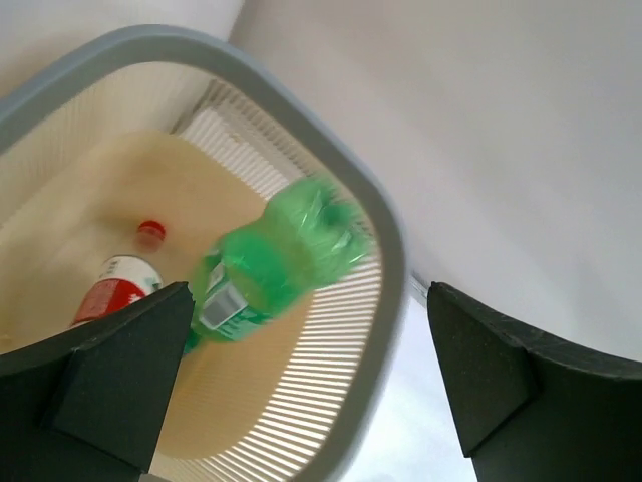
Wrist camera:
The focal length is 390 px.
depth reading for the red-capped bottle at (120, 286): 29.9 centimetres.
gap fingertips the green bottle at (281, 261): 11.8 centimetres.
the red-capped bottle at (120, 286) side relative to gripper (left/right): Left.
